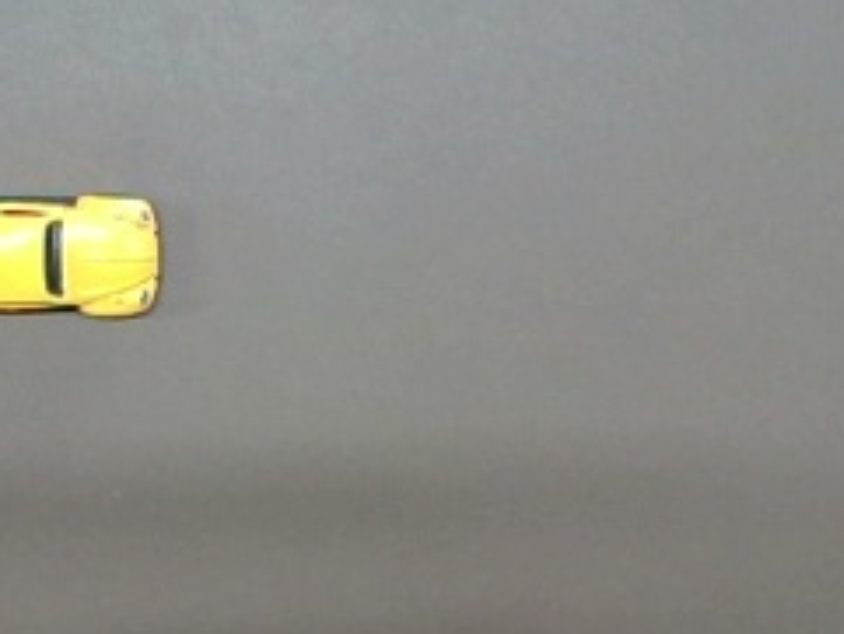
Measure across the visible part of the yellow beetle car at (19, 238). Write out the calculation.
True size ≈ 4.4 cm
Opposite edges: (19, 197), (19, 309)
Size in the image = 309 - 197 = 112 px
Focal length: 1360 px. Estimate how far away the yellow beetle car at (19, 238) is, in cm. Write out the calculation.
Depth = focal length × true size / size in the image = 1360 × 4.4 / 112 = 53.4 cm
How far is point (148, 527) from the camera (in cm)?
57.6
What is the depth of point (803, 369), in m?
0.57
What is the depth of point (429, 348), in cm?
56.5
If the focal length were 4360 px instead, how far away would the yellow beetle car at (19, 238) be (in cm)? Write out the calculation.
Depth = focal length × true size / size in the image = 4360 × 4.4 / 112 = 171.3 cm
